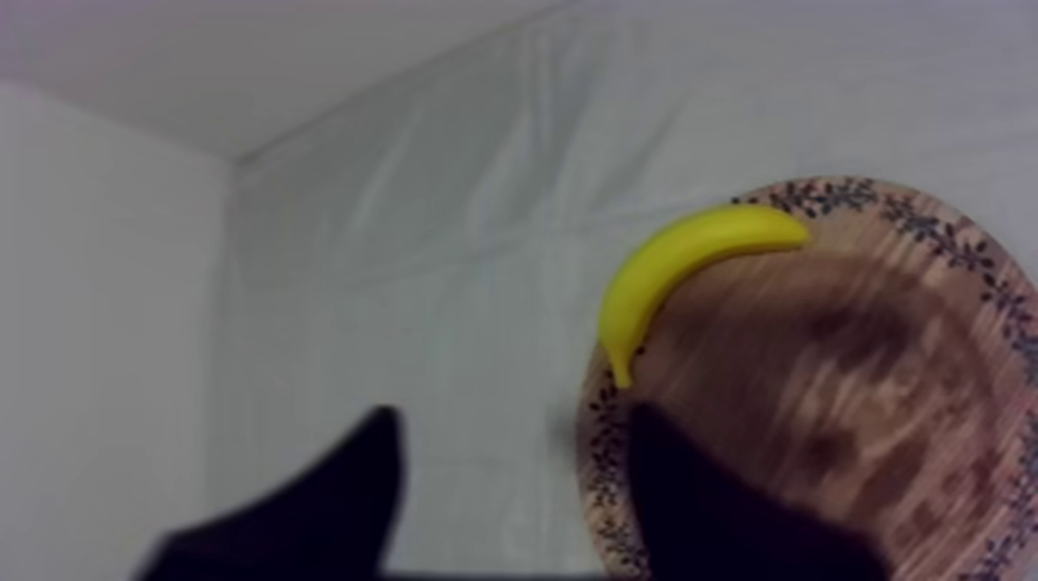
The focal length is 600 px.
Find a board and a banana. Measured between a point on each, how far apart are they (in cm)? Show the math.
Board: at (836, 373), depth ≈ 31.7 cm
Banana: at (681, 263), depth ≈ 34.9 cm
Difference across the image ≈ 11.0 cm
Depth difference = 34.9 - 31.7 = 3.2 cm
Distance = √(difference across the image² + depth difference²) = √(11.0² + 3.2²) = 11.5 cm
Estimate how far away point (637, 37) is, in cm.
43.6
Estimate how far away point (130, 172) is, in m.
0.594
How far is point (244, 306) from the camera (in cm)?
63.4
